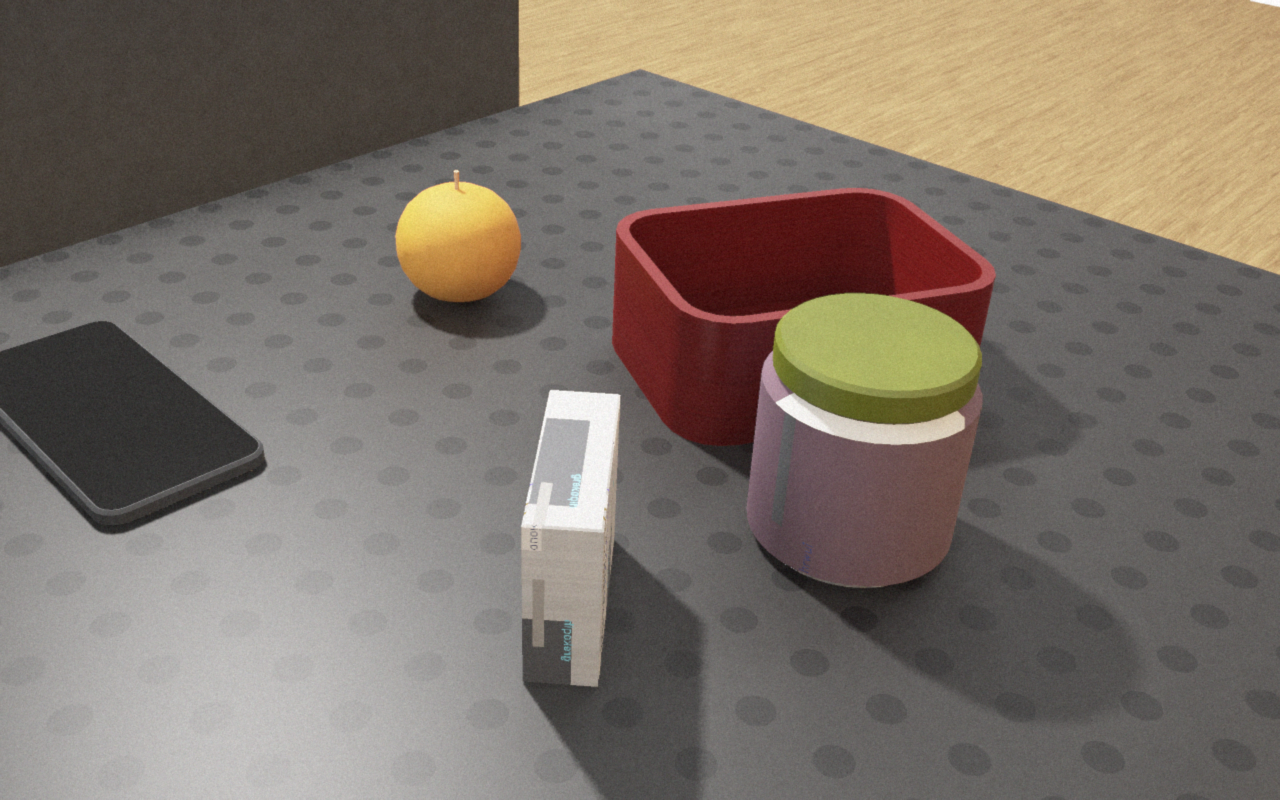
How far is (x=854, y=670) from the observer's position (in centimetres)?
47.0

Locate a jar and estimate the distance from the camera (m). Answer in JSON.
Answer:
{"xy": [863, 438], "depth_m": 0.467}

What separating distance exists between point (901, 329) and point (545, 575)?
176mm

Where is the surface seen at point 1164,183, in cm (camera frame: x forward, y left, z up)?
(292.0, -121.4, 50.1)

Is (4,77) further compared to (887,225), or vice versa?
(4,77)

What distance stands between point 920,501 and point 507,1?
0.798m

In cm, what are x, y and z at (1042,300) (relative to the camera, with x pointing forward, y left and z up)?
(73.4, -23.4, 5.8)

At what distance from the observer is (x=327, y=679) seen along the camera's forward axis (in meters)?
0.455

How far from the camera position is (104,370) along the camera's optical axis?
60.9 centimetres

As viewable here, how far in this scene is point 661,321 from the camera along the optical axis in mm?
588

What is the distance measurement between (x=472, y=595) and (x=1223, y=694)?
0.286 meters

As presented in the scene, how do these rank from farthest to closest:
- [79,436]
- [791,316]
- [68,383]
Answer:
[68,383] > [79,436] > [791,316]

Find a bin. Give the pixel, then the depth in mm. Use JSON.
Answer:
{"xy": [767, 275], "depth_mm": 698}

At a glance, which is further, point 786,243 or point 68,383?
point 786,243

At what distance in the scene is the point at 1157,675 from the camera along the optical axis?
475mm

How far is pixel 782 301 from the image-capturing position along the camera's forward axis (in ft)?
2.333

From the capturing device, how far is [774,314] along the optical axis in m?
0.566

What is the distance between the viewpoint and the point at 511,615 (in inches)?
19.19

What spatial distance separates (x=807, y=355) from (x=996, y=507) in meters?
0.142
